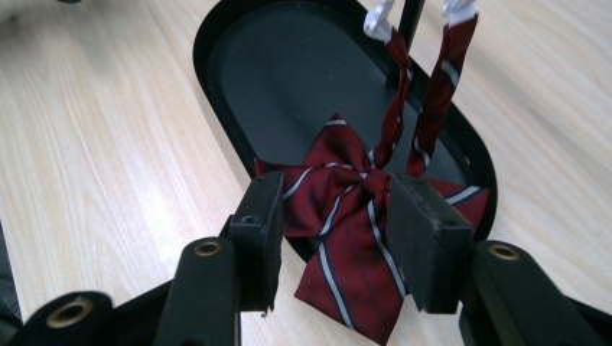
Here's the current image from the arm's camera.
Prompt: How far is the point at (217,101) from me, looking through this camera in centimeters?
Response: About 28.6 centimeters.

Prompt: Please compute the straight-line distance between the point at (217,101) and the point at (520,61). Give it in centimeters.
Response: About 27.3 centimeters.

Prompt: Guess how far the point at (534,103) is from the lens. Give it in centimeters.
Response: About 26.1 centimeters.

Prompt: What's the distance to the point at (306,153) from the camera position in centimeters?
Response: About 25.9 centimeters.

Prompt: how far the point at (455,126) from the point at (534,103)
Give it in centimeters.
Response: About 8.4 centimeters.

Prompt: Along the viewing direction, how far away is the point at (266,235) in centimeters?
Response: About 7.2 centimeters.

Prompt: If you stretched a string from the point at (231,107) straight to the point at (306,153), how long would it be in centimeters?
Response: About 8.4 centimeters.

